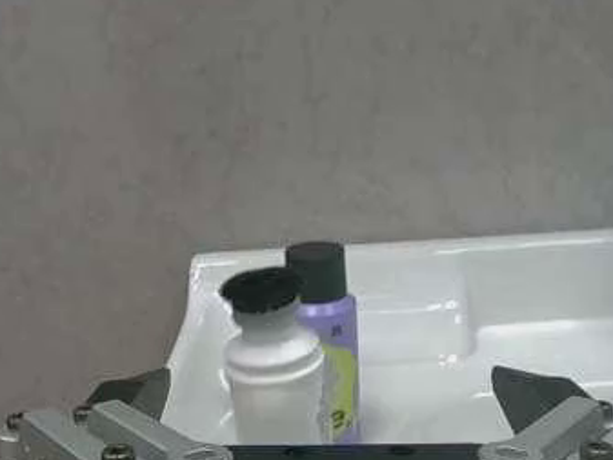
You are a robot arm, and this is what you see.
[INFO] depth reading for the point at column 60, row 171 (inches): 22.7
[INFO] camera range to the point at column 28, row 133 (inches): 22.4
[INFO] the point at column 60, row 171 to the point at column 548, row 104 dist (inches): 15.5
[INFO] the point at column 399, row 33 camera distance (inches): 21.6
[INFO] camera-to-point at column 386, row 288 distance (inches): 22.2
